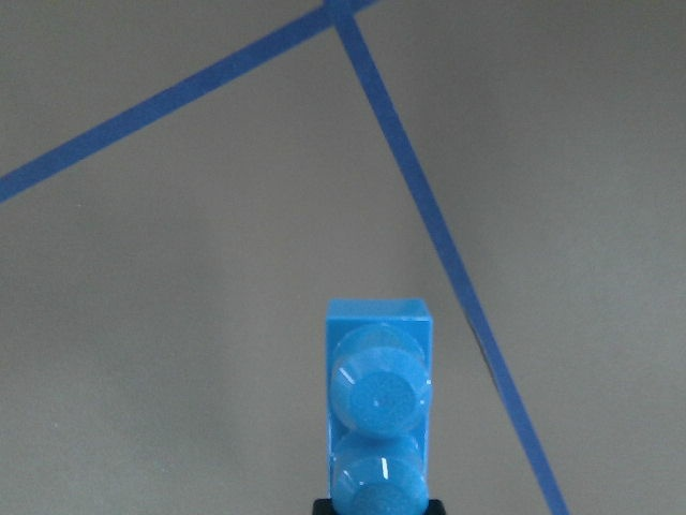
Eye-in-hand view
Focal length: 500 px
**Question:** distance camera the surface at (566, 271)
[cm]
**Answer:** 26.9 centimetres

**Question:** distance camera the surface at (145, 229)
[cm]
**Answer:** 25.1 centimetres

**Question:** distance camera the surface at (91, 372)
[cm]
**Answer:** 25.9 centimetres

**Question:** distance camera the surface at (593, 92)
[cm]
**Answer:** 25.8 centimetres

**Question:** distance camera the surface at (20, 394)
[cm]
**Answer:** 25.6 centimetres

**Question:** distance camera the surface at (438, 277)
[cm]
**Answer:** 27.5 centimetres

